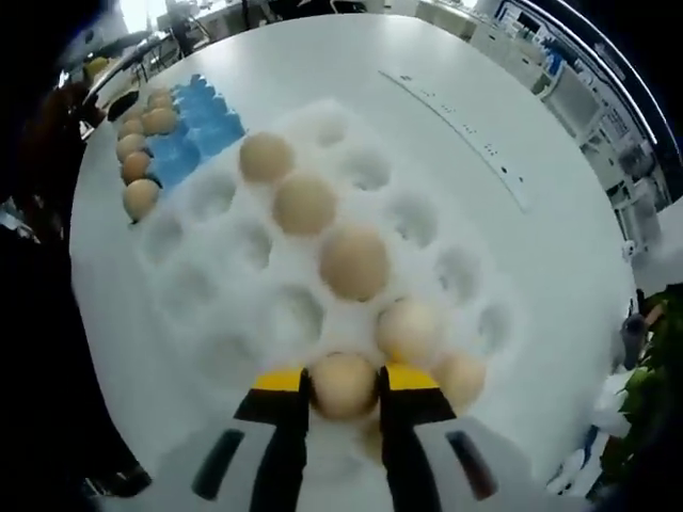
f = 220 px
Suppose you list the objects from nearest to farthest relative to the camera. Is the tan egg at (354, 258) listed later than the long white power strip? No
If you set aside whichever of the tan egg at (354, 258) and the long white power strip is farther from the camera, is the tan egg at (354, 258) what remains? Yes
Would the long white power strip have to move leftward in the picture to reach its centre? Yes
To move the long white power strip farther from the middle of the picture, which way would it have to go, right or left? Right
